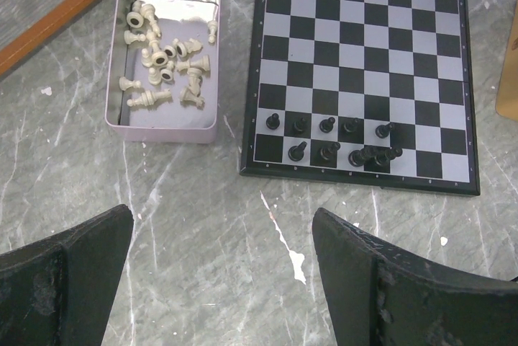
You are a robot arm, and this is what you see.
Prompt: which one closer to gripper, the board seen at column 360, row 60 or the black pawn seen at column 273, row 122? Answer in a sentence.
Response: Weighing the board seen at column 360, row 60 against the black pawn seen at column 273, row 122, the one closer to the hand is the black pawn.

